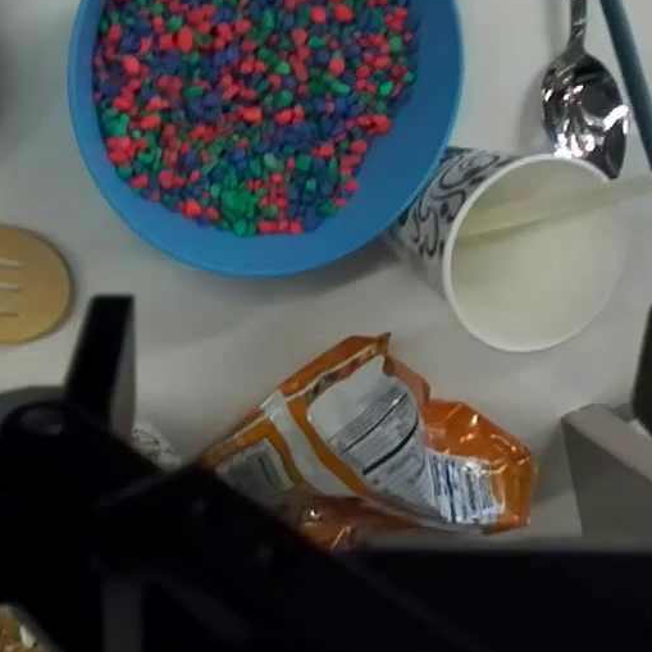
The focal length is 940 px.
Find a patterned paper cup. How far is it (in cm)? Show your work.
Pixel: (524, 282)
Edges: (432, 178), (605, 302)
Span in pixels = √((605 − 432)² + (302 − 178)²) = 213 px
Physical span ≈ 9.3 cm
Distance from the camera = focal length × physical span / span in pixels = 940 × 9.3 / 213 = 41.0 cm
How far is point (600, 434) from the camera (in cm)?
54.1
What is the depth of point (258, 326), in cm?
49.8
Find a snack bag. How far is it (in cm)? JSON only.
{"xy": [375, 459], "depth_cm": 46.3}
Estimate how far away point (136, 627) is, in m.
0.097
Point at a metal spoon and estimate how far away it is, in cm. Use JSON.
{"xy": [587, 113], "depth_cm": 49.9}
